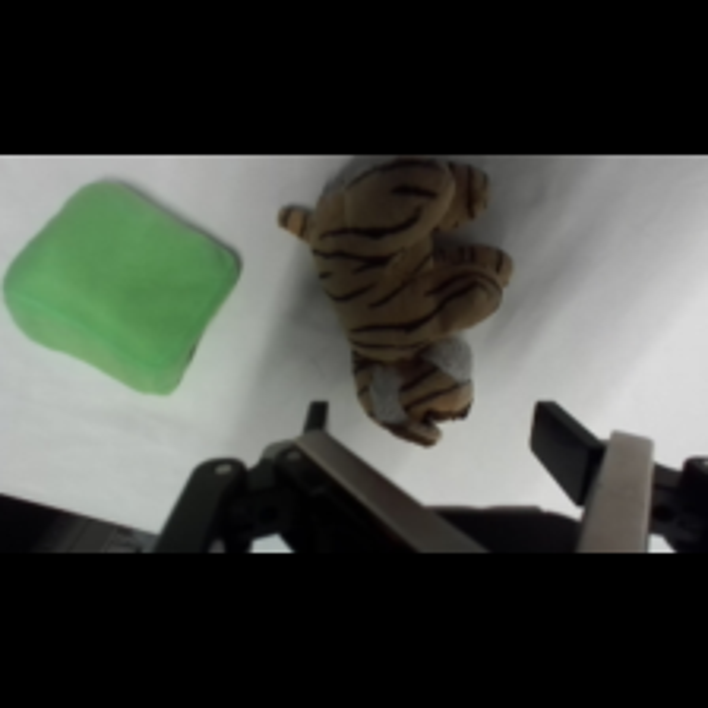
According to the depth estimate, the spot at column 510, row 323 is 23.0 centimetres from the camera.
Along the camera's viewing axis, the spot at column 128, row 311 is 17.2 centimetres out.
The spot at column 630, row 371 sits 24.8 centimetres from the camera.
